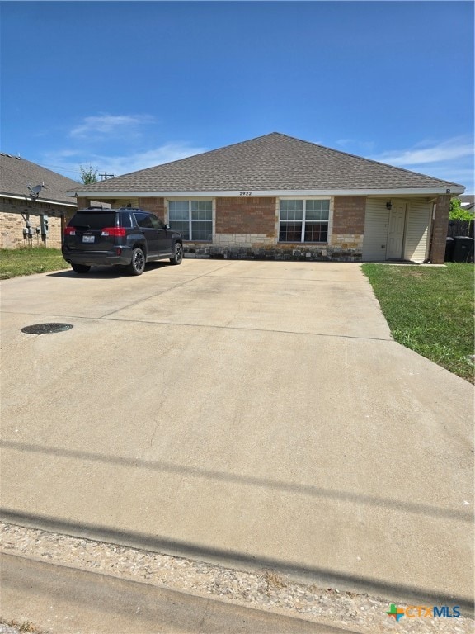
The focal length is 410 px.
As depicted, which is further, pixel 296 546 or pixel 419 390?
pixel 419 390

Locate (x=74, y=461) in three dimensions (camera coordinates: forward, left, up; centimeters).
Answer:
(317, 124, -110)

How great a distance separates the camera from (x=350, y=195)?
56.0ft

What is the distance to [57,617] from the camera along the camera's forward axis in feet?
6.59

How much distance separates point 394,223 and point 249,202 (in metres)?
6.45

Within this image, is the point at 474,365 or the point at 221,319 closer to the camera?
the point at 474,365

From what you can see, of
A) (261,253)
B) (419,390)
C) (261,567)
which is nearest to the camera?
(261,567)

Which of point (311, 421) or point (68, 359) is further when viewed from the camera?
point (68, 359)

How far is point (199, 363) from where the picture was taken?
5.04 m

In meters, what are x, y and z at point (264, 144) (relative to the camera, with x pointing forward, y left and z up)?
(22.52, -1.45, 9.37)

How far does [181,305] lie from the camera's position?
8102 mm

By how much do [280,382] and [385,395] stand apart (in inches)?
42.6

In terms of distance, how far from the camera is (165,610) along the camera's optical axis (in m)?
2.06

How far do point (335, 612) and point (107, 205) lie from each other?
78.1ft

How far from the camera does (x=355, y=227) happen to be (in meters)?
17.6

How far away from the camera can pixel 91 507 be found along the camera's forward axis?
271cm

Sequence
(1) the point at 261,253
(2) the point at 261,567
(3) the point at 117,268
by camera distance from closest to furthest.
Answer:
1. (2) the point at 261,567
2. (3) the point at 117,268
3. (1) the point at 261,253

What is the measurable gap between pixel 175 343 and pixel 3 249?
19.4m

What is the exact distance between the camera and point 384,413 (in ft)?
12.7

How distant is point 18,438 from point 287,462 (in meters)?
2.23

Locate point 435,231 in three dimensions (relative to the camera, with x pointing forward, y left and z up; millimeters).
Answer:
(16594, -7898, 3413)

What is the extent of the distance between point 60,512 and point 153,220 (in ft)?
36.3

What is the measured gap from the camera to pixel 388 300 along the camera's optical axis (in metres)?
8.84
